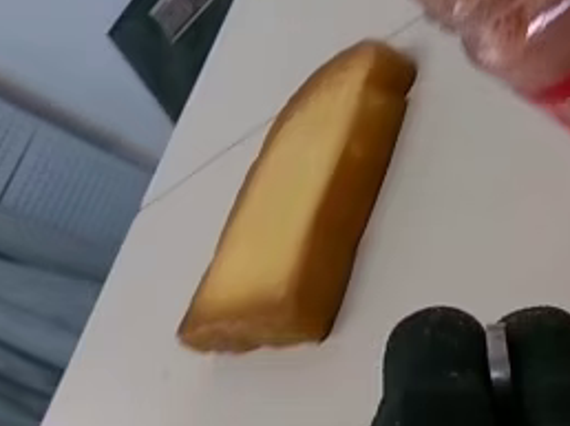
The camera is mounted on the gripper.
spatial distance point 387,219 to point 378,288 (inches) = 1.2
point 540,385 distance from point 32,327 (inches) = 53.8
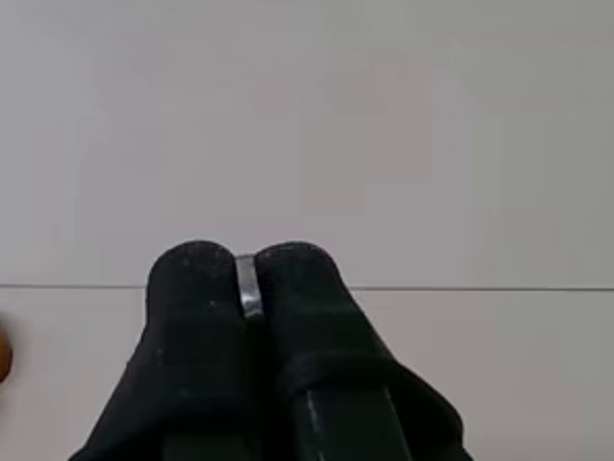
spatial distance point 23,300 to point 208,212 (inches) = 3.5
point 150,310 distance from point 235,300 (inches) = 0.4
